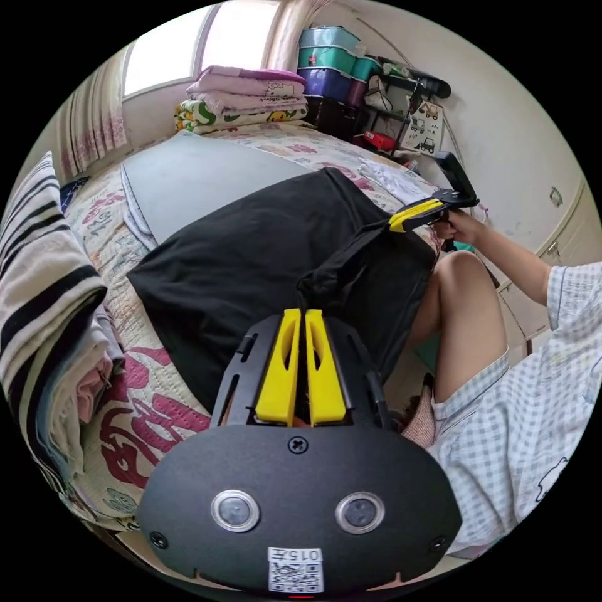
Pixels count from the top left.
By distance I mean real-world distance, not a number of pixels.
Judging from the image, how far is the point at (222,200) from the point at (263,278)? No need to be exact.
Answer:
About 30 cm.
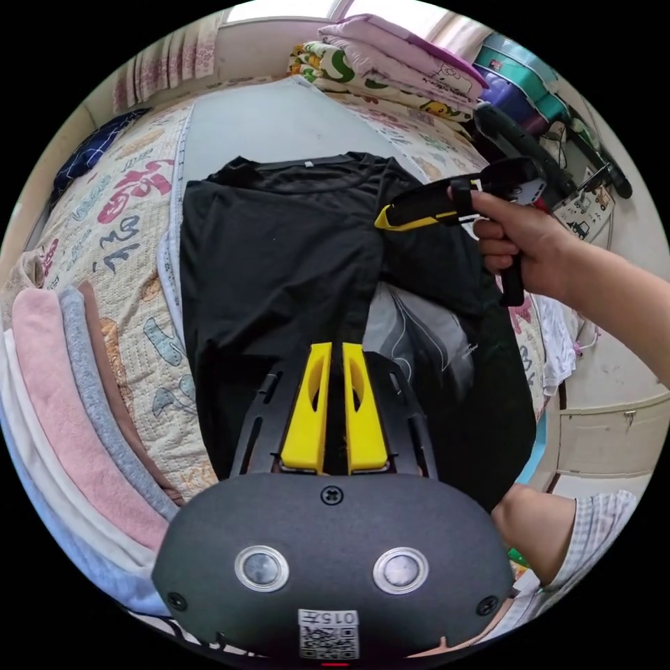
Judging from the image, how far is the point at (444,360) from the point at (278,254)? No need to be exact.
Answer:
About 33 cm.
